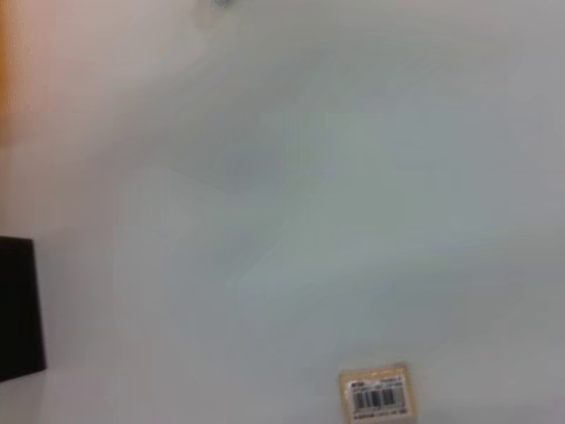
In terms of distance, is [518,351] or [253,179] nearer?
[518,351]

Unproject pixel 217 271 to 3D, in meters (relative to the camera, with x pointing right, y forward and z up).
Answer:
(-0.030, 0.276, -0.029)

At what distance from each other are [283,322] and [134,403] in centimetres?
8.7

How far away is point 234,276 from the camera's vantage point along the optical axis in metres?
0.27

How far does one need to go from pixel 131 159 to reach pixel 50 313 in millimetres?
92

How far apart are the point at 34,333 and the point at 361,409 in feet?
0.56

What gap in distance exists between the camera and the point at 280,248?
0.27 metres

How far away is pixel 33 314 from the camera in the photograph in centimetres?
28.7

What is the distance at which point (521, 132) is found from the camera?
258 mm

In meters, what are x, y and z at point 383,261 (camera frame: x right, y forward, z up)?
(0.052, 0.262, -0.023)

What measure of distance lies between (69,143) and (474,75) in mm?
215

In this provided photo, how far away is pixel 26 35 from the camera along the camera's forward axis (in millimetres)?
310

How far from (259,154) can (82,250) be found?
0.11 meters

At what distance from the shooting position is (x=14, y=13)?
313 millimetres

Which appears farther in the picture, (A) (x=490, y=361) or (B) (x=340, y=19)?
(B) (x=340, y=19)

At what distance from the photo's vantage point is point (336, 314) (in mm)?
263

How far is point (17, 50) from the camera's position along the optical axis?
1.017 feet

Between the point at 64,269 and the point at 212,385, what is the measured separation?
0.10 meters

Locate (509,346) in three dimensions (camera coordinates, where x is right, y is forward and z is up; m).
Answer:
(0.107, 0.248, -0.061)

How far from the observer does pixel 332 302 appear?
0.26m
